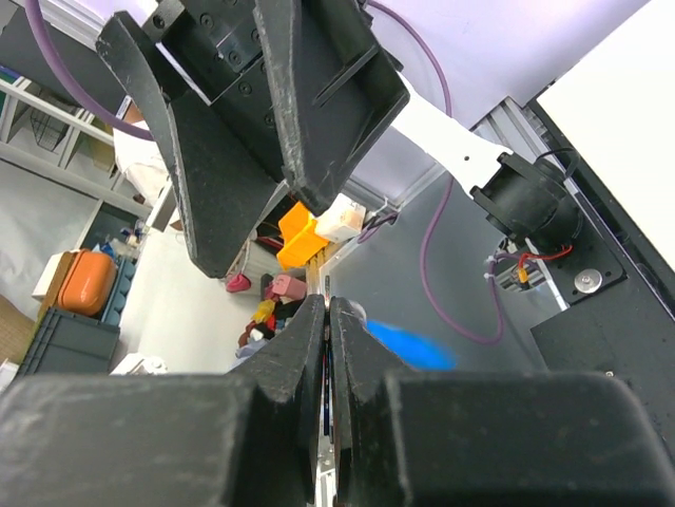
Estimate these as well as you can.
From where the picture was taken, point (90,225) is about 2619 millimeters away.
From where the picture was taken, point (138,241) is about 2662 millimeters away.
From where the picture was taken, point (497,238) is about 617 millimeters away.
